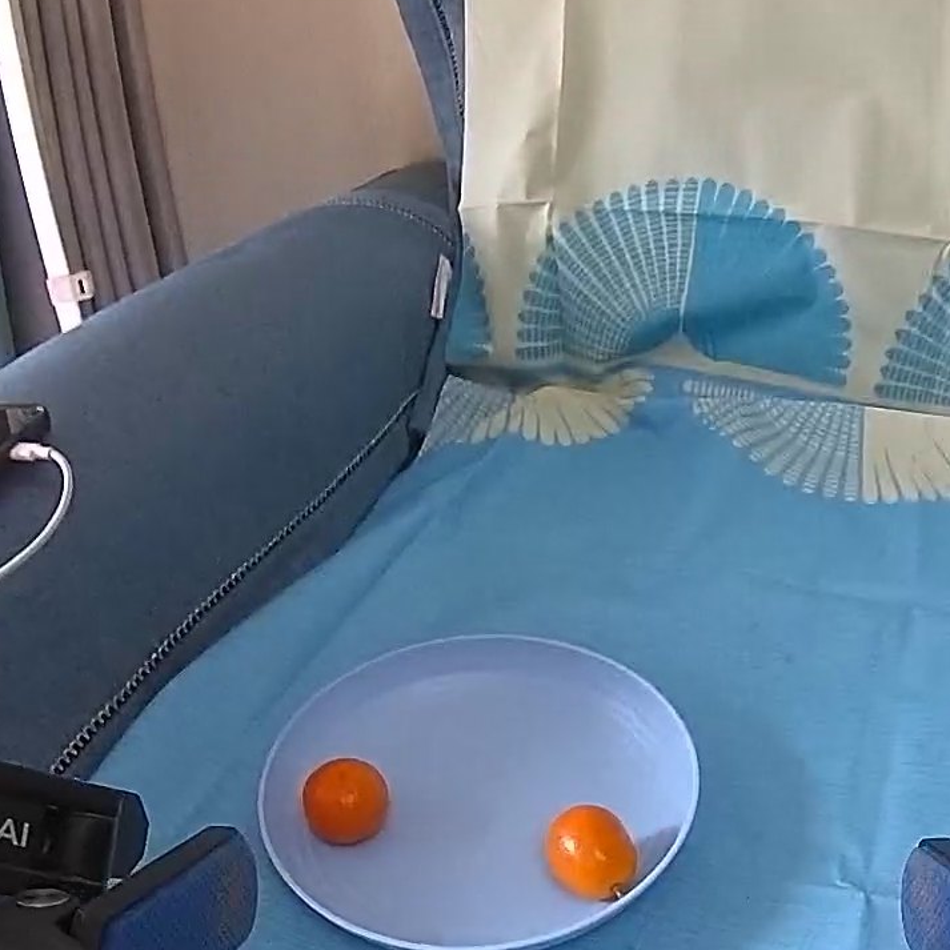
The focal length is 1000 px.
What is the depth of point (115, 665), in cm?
47.4
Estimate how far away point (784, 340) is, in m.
0.742
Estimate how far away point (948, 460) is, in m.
0.684
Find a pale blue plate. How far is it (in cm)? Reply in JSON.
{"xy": [486, 700], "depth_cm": 50.6}
